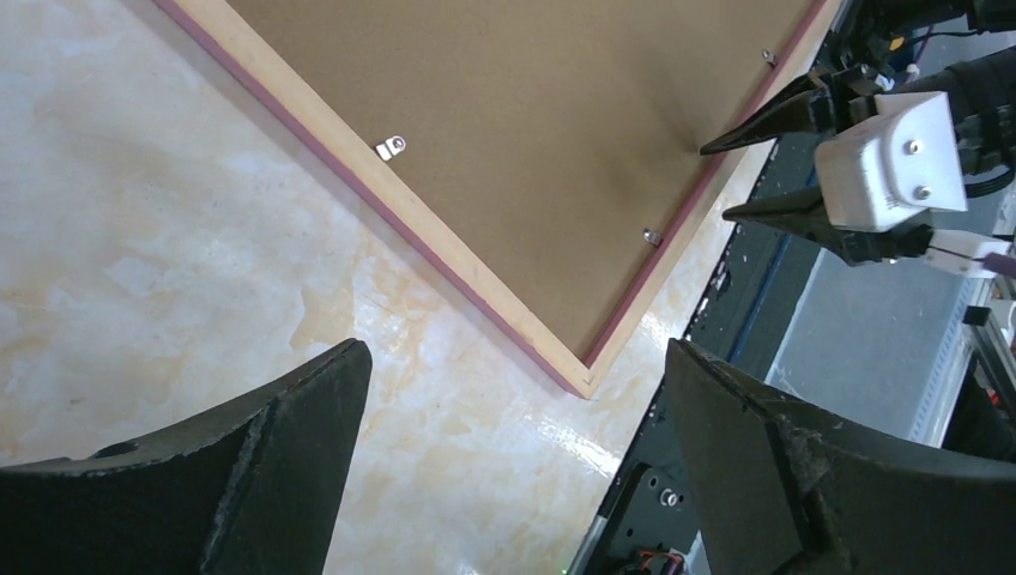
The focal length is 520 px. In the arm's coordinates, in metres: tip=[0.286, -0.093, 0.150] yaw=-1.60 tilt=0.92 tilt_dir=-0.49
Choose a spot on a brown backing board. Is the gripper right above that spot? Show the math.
Brown backing board: at (555, 101)
Where the gripper would land: (379, 307)
Error right in the picture ≈ 0.109 m
Error up in the picture ≈ 0.120 m
Picture right, in the arm's axes = (cos(yaw), sin(yaw)) = (cos(-1.60), sin(-1.60)) = (-0.029, -1.000)
Picture up, in the arm's axes = (-sin(yaw), cos(yaw)) = (1.000, -0.029)
Move = error right * picture right + error up * picture up = 0.109 * (-0.029, -1.000) + 0.120 * (1.000, -0.029) = (0.117, -0.112) m
Goal = tip + move = (0.286, -0.093) + (0.117, -0.112) = (0.403, -0.205) m
Distance to move = sqrt(0.117^2 + (-0.112)^2) = 0.162 m
Lined up (within 0.02 m)? 0.162 >= 0.02, so no
